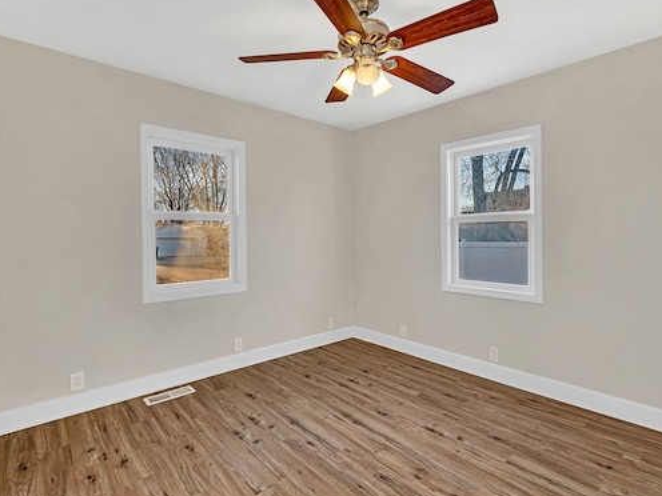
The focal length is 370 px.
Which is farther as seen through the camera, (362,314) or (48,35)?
(362,314)

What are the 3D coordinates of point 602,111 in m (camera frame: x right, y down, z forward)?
(1.98, -1.00, 2.57)

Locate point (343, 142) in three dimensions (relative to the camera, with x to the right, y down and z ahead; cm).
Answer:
(17, -133, 456)

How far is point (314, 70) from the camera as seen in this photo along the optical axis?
9.40ft

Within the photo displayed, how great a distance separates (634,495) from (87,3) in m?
3.95

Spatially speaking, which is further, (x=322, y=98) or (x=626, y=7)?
(x=322, y=98)

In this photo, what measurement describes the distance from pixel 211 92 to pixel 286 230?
1.52 meters

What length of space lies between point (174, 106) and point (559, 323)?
3672mm

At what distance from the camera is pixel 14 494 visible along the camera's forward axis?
2.02 metres

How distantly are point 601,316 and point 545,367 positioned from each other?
61 centimetres

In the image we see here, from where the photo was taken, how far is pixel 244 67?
2865 millimetres

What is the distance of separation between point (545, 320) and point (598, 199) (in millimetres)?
1033

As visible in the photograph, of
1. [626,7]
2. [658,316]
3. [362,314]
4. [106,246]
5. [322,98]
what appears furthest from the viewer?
[362,314]

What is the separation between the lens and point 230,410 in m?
2.87

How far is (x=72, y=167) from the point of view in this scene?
2.77m

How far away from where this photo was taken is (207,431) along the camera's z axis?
258 centimetres

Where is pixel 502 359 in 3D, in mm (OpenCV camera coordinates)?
(1517, 976, 3240)

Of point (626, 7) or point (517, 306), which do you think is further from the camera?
point (517, 306)

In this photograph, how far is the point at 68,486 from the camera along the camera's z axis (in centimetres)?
208

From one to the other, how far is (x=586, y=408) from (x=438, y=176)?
2301 millimetres

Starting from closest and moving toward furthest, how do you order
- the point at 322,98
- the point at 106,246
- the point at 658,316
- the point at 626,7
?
the point at 626,7, the point at 658,316, the point at 106,246, the point at 322,98

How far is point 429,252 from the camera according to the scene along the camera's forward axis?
3.82m

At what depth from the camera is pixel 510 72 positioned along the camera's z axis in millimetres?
2859
